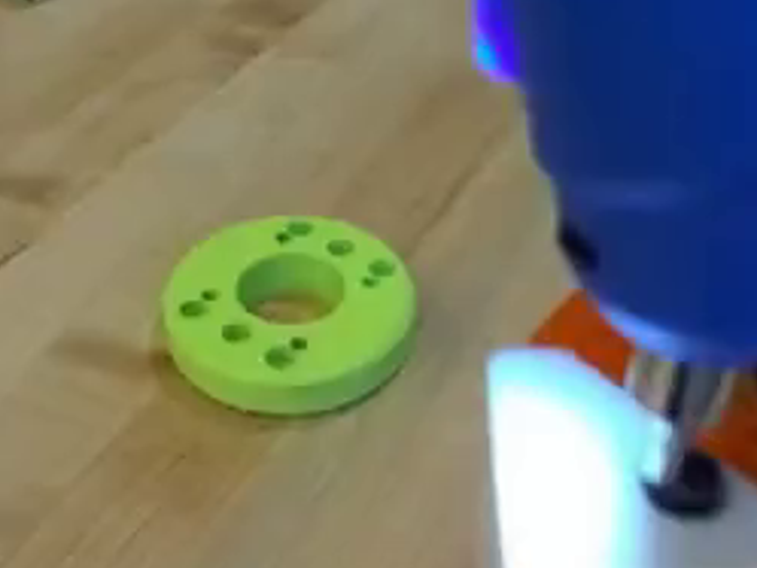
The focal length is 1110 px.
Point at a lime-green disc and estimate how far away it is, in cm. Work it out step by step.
Position in the image: (287, 293)
Edges: (162, 315), (414, 315)
Apparent span = 414 - 162 = 252 px
Actual span: about 8.6 cm
Depth = focal length * actual span / apparent span = 1110 * 8.6 / 252 = 37.9 cm
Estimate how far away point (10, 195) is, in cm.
45.4
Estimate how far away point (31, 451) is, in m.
0.35
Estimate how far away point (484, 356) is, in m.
0.40
